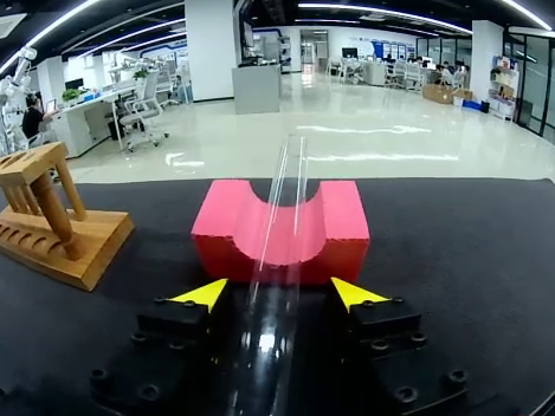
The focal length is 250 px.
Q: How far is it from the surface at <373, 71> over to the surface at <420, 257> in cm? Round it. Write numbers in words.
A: six hundred twenty-one centimetres
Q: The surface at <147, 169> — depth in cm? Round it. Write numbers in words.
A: two hundred fourteen centimetres
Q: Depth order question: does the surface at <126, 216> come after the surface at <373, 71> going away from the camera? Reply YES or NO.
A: NO
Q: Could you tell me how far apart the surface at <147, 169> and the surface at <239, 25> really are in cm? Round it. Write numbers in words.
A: three hundred sixty-three centimetres
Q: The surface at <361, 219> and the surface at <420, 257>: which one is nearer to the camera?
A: the surface at <361, 219>
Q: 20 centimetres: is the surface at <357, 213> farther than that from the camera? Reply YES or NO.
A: NO
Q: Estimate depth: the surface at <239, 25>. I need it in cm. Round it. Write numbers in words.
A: three hundred eighty-five centimetres
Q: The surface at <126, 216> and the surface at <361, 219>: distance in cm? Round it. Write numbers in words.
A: sixteen centimetres
